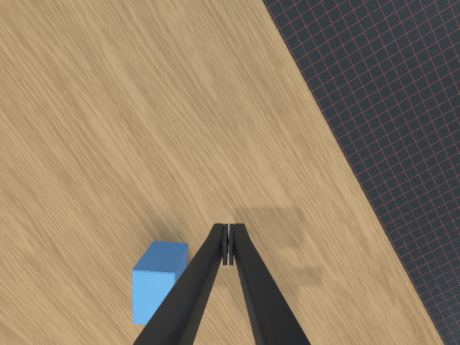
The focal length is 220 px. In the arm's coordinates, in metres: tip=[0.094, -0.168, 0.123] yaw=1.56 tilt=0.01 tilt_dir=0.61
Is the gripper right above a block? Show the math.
Block: at (155, 278)
Spot straight below the gripper: (230, 194)
Gap right in the picture ≈ -0.060 m
Gap up in the picture ≈ -0.055 m
Picture right, in the arm's axes = (cos(yaw), sin(yaw)) = (cos(1.56), sin(1.56)) = (0.011, 1.000)
Picture up, in the arm's axes = (-sin(yaw), cos(yaw)) = (-1.000, 0.011)
Move = gap right × picture right + gap up × picture up = -0.060 × (0.011, 1.000) + (-0.055) × (-1.000, 0.011) = (0.054, -0.061) m
Target = tip + move = (0.094, -0.168) + (0.054, -0.061) = (0.148, -0.229) m
Length of the move = √(0.054² + (-0.061)²) = 0.081 m
Lined up (within 0.02 m)? 0.081 ≥ 0.02, so no
